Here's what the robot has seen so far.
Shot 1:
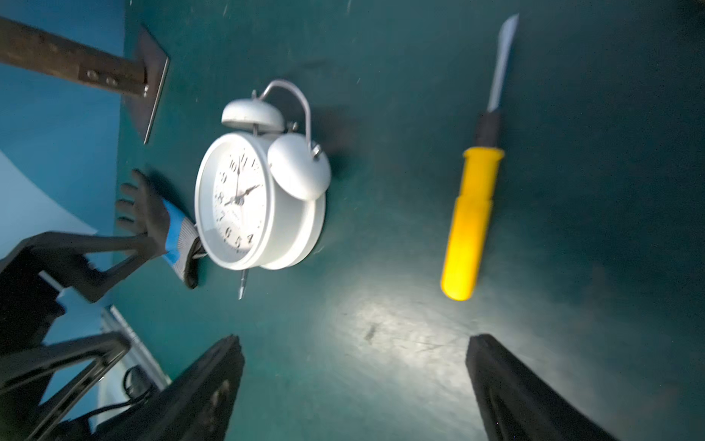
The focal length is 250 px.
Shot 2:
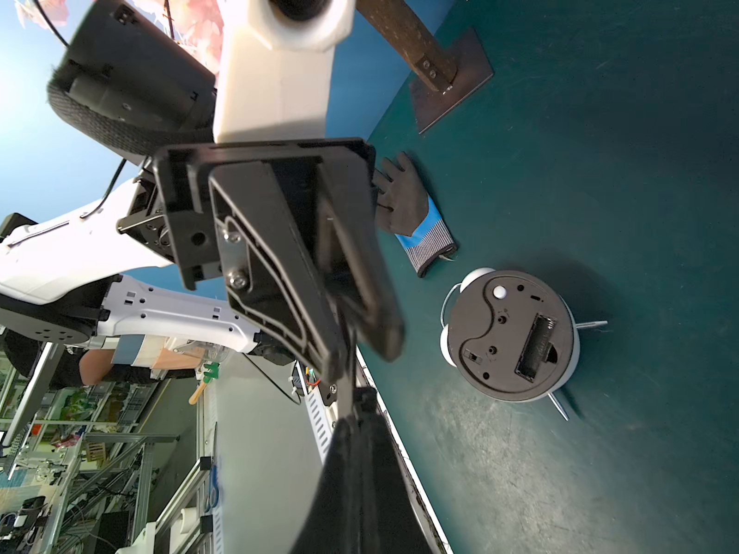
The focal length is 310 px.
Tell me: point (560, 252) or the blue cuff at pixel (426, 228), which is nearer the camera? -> It looks like point (560, 252) is nearer.
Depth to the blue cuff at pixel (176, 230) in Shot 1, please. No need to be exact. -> 34 cm.
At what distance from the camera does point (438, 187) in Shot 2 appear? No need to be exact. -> Estimated at 50 cm.
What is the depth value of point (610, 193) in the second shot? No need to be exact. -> That's 33 cm.
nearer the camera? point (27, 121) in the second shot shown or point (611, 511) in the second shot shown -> Going with point (611, 511) in the second shot shown.
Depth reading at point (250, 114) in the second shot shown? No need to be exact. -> Maybe 11 cm.
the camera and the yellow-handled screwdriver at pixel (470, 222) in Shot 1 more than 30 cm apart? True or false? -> false
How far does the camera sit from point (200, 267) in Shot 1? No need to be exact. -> Its depth is about 33 cm.
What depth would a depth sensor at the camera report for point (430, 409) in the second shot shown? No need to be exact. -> Estimated at 41 cm.
